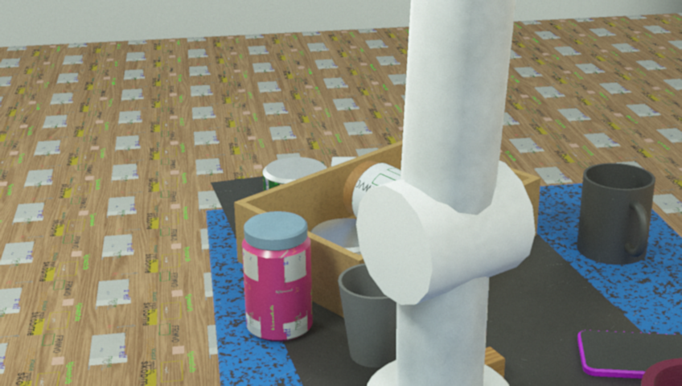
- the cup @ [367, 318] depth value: 96.7 centimetres
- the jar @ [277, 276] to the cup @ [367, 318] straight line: 10.0 centimetres
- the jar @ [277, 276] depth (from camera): 100.4 centimetres
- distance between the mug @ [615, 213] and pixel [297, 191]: 36.4 centimetres
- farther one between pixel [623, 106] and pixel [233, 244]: pixel [623, 106]
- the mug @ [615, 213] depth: 115.9 centimetres
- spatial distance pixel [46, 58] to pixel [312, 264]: 451.7 centimetres
